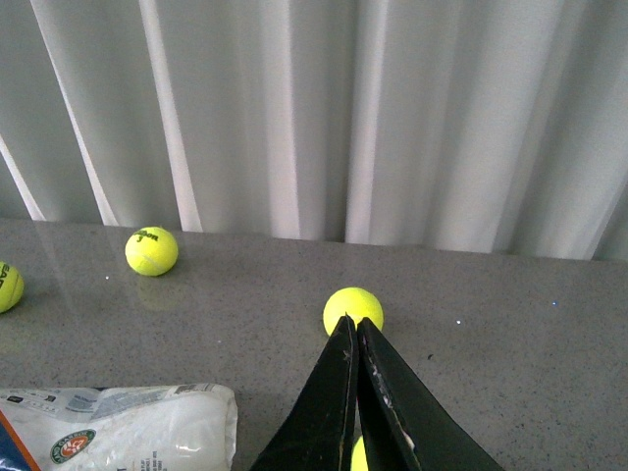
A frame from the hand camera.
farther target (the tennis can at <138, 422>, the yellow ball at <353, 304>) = yellow ball
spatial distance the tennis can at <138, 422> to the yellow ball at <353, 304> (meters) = 0.226
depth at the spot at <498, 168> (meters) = 0.545
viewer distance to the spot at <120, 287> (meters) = 0.537
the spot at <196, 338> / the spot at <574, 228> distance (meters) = 0.571
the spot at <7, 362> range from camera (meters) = 0.428
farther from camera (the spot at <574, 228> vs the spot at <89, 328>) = spot at <574, 228>
